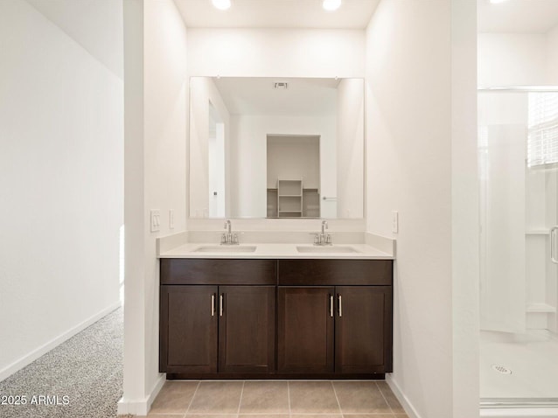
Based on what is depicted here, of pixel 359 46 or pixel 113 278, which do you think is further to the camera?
pixel 113 278

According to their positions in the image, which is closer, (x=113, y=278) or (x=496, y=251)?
(x=496, y=251)

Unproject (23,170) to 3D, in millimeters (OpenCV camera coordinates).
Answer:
(-1888, -287, 2304)

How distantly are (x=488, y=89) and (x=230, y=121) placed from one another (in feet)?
6.28

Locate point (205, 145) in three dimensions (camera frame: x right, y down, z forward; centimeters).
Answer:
(-63, -54, 265)

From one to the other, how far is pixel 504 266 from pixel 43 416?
11.0ft

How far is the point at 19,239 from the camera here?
2.27m

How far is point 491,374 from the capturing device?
1950 mm

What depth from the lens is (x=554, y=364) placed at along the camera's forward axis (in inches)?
84.5

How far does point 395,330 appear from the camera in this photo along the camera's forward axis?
2.01 metres

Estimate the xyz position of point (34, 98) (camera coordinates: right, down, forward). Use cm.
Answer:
(-190, -86, 242)

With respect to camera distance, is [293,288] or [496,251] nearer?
[293,288]

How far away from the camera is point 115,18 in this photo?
8.29ft

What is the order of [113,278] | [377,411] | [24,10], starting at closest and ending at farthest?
[377,411]
[24,10]
[113,278]

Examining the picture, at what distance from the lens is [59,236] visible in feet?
8.74

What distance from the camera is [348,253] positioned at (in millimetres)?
2190

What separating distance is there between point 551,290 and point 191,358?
2902 millimetres

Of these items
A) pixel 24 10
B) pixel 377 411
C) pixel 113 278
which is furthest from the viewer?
pixel 113 278

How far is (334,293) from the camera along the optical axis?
2055 mm

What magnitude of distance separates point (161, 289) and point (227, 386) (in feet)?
2.55

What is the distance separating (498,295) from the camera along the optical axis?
102 inches

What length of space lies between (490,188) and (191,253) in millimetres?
2455

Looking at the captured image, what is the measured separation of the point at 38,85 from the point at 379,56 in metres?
2.64
